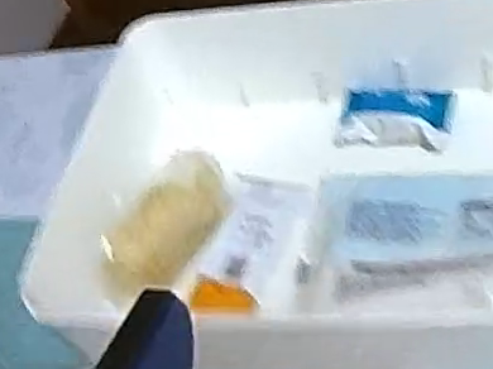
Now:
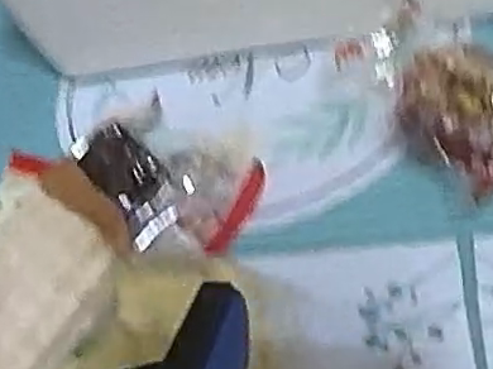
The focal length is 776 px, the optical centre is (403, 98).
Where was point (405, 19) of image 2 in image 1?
out of view
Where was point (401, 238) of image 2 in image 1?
out of view
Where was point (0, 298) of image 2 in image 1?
out of view
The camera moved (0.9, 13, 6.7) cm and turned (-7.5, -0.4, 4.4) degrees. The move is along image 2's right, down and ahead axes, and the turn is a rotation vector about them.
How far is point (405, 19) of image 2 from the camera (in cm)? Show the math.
Same point in image 1: out of view, so can't triangulate
Depth: about 32.3 cm
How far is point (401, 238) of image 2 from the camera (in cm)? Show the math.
Same point in image 1: out of view, so can't triangulate
Depth: about 27.5 cm
